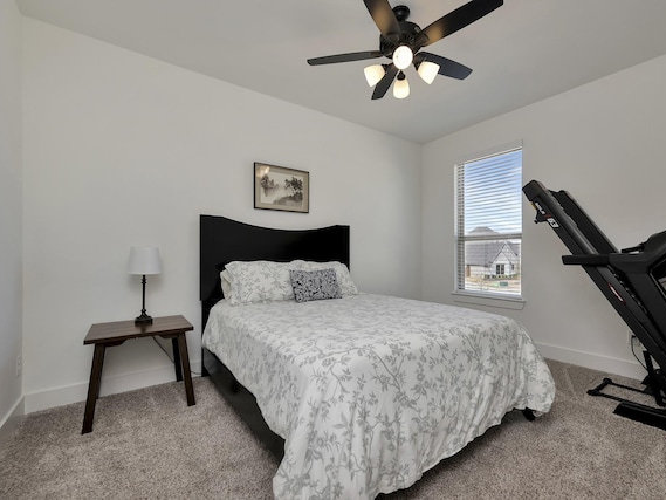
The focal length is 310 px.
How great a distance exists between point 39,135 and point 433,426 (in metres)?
3.05

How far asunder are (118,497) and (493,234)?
12.5 ft

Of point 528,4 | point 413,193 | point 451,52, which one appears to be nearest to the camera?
point 528,4

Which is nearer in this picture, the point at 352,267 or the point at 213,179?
the point at 213,179

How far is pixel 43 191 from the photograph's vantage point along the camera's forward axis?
223cm

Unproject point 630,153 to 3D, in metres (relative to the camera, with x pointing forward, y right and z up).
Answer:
(2.58, 2.56, 0.82)

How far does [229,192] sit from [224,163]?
27 cm

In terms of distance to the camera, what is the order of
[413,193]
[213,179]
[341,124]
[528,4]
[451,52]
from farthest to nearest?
[413,193]
[341,124]
[213,179]
[451,52]
[528,4]

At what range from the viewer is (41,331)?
7.30 feet

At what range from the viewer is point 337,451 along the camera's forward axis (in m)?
1.10

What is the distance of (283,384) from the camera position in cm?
134

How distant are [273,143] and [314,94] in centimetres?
63

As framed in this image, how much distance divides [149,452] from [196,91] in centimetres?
271

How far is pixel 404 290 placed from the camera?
4220 mm

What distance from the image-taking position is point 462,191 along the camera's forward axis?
13.1ft

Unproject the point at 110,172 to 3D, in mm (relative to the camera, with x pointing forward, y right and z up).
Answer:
(2440, -1681, 586)

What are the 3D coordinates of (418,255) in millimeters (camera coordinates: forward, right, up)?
(4398, 1228, -84)

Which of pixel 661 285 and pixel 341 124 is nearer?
pixel 661 285

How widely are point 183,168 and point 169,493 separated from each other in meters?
2.28

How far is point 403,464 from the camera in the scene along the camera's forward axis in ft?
4.15

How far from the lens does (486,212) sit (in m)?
3.70

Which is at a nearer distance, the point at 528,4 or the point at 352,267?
the point at 528,4

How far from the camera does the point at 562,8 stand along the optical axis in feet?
6.34
